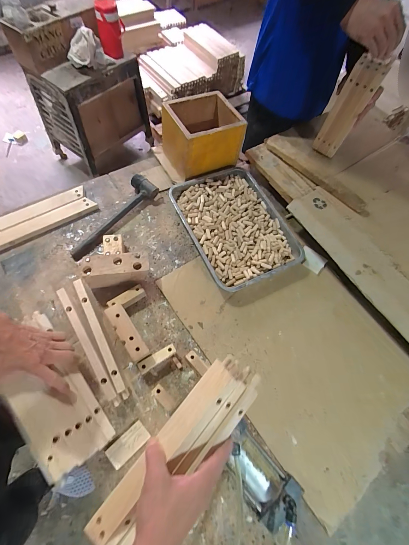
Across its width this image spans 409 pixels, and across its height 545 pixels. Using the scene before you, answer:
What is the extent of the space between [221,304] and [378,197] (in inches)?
24.09

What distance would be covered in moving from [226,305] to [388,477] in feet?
3.941

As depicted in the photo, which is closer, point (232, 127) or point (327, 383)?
point (327, 383)

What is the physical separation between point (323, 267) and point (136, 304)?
0.564 m

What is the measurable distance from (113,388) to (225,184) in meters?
0.662

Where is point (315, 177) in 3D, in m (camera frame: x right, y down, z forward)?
(0.346, -0.296, 0.810)

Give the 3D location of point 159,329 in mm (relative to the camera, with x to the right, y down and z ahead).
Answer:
(-117, 149, 673)

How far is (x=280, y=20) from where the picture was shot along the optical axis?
721 millimetres

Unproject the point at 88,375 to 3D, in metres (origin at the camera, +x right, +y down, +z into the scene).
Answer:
(-0.271, 0.240, 0.606)

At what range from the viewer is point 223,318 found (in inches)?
27.38

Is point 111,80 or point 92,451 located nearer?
point 92,451

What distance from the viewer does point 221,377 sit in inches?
14.95

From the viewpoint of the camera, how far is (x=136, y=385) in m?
0.615

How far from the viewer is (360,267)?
2.349ft

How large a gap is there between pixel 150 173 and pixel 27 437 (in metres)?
0.771

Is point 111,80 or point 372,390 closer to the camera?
point 372,390

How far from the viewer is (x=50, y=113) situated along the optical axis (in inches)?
53.64

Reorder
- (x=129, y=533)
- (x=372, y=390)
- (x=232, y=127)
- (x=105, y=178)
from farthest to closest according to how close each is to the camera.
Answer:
(x=105, y=178), (x=232, y=127), (x=372, y=390), (x=129, y=533)

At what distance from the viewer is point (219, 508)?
0.529m

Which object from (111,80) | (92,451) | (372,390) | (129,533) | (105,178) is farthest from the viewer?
(111,80)

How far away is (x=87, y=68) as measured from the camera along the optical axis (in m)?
1.226

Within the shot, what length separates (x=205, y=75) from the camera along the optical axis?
6.058ft

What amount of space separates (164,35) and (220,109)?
1640 millimetres
